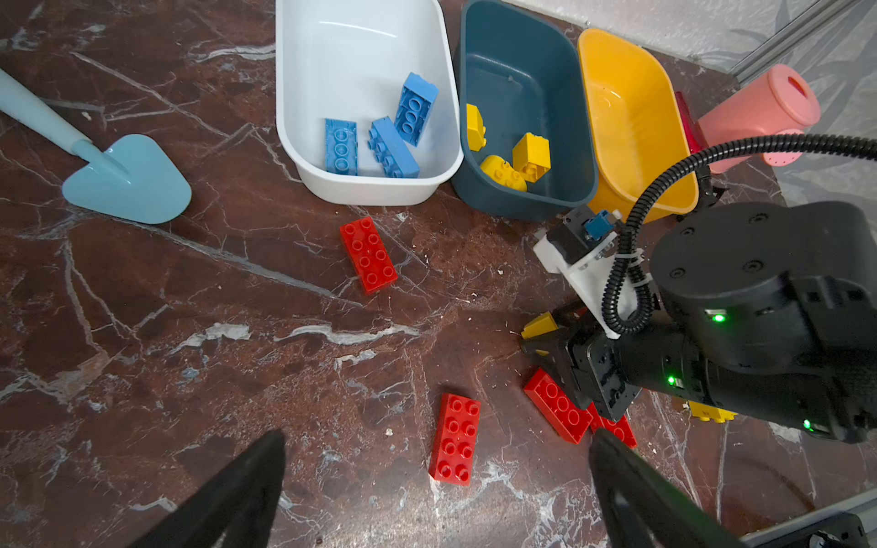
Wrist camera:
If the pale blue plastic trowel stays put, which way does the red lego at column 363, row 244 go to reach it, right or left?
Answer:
Left
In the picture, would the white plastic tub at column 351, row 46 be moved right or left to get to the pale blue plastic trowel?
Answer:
Left
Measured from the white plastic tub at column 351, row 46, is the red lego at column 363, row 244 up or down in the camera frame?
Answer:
Down
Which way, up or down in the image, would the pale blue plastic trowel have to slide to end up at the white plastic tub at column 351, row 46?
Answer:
Up
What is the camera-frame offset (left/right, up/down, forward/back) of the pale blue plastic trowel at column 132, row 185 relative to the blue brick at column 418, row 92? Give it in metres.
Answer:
Left: 0.236 m, down: 0.093 m and back: 0.037 m
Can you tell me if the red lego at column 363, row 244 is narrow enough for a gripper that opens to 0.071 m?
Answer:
Yes
